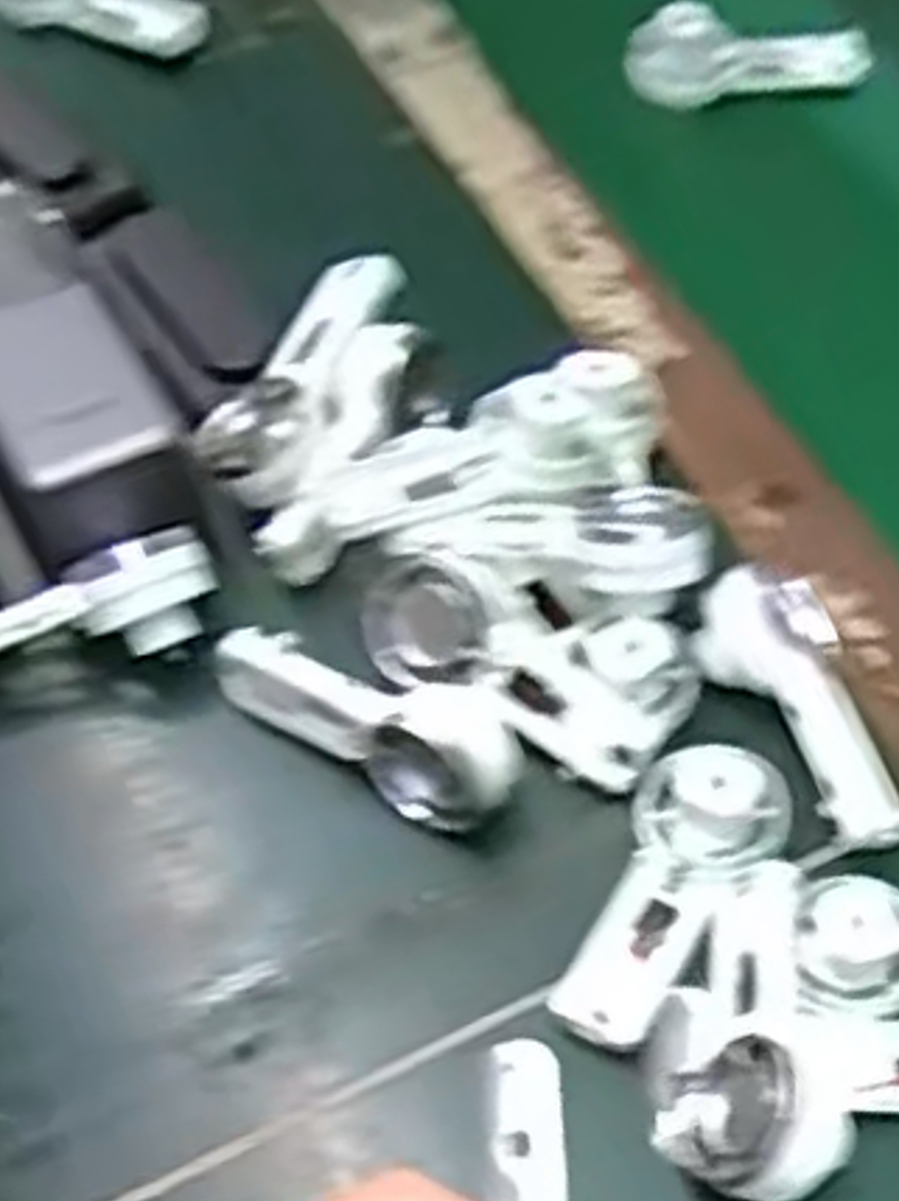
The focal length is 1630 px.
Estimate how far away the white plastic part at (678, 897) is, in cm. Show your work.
Opposite edges: (760, 753), (560, 1024)
True span: about 9.3 cm
Span in pixels = sqrt((760 - 560)^2 + (1024 - 753)^2) = 337 px
Distance from the camera = focal length * true span / span in pixels = 1630 * 9.3 / 337 = 45.0 cm
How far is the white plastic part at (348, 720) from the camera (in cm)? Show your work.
Opposite edges: (233, 631), (506, 809)
True span: about 9.4 cm
Span in pixels = sqrt((506 - 233)^2 + (809 - 631)^2) = 326 px
Distance from the camera = focal length * true span / span in pixels = 1630 * 9.4 / 326 = 47.0 cm
